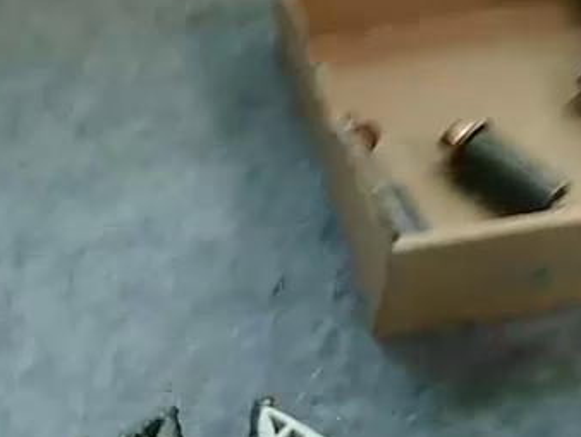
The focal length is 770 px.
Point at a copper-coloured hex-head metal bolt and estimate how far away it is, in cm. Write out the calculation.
Position in the image: (492, 167)
Edges: (480, 196), (516, 148)
Size in the image = √((516 − 480)² + (196 − 148)²) = 60 px
Actual size ≈ 1.9 cm
Depth = focal length × actual size / size in the image = 770 × 1.9 / 60 = 24.4 cm
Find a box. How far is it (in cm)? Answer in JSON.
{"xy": [427, 18], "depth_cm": 31.3}
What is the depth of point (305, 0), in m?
0.298
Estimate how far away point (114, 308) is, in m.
0.253
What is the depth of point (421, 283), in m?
0.211
